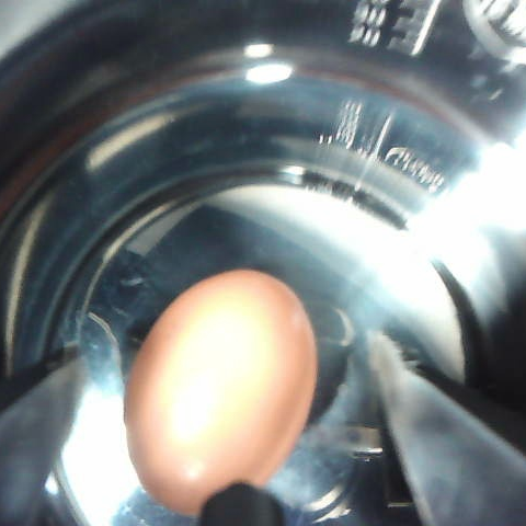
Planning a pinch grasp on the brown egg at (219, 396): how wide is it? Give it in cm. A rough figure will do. 4
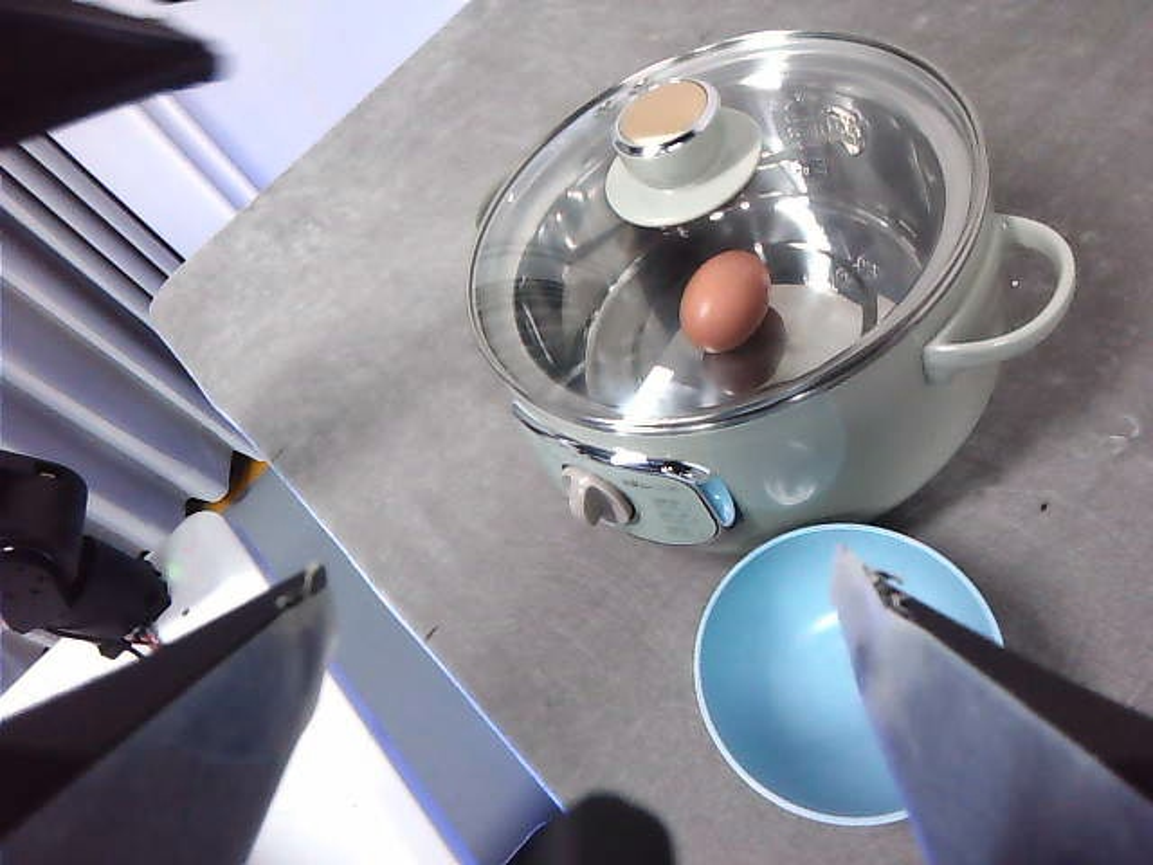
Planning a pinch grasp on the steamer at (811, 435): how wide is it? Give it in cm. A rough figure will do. 23
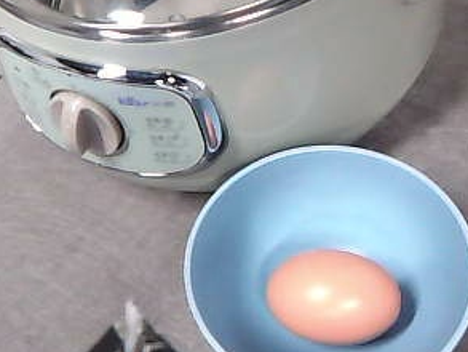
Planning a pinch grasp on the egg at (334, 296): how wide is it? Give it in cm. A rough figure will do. 6
